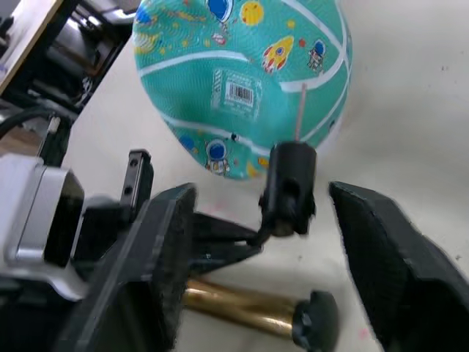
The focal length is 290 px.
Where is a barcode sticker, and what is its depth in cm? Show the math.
Position in the image: (242, 94)
Opposite edges: (226, 89), (253, 98)
Span in pixels = sqrt((253 - 226)**2 + (98 - 89)**2) = 28 px
Real span ~ 2.1 cm
Distance = focal length * real span / span in pixels = 290 * 2.1 / 28 = 21.8 cm
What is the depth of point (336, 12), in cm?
17.7
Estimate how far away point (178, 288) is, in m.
0.074
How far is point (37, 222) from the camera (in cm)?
11.4
